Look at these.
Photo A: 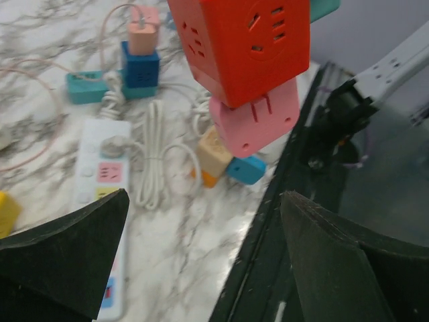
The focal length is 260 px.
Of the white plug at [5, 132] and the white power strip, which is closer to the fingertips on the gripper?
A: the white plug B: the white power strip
B
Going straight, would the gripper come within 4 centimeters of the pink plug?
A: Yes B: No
A
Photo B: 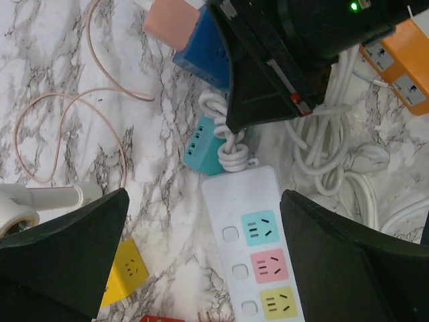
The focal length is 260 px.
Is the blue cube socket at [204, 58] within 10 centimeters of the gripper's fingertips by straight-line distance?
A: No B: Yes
A
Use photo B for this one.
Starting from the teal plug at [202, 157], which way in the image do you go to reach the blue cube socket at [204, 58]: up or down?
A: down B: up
B
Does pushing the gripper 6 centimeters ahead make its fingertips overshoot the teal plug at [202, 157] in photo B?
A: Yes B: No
B
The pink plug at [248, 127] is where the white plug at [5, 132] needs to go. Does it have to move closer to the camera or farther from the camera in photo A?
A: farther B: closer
B
